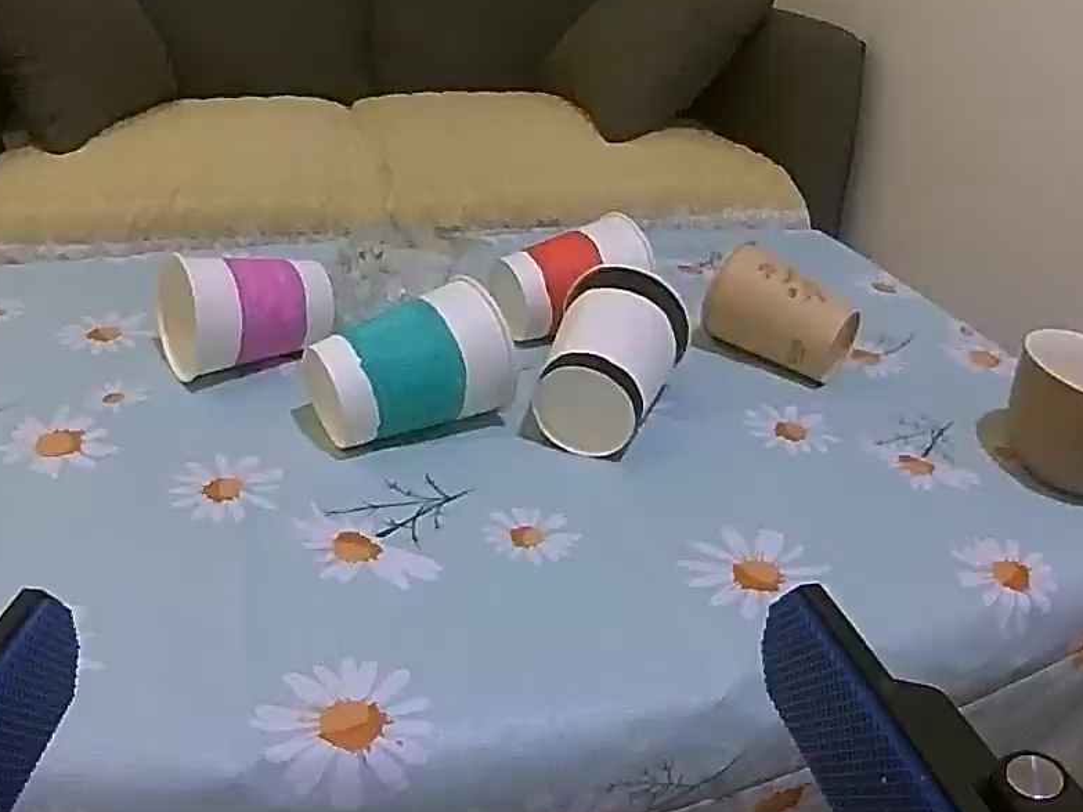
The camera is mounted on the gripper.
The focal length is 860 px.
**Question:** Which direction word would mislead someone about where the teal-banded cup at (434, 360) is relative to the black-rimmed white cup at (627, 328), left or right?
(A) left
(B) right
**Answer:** (B) right

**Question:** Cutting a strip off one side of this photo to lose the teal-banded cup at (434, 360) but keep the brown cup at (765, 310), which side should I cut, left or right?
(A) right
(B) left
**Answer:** (B) left

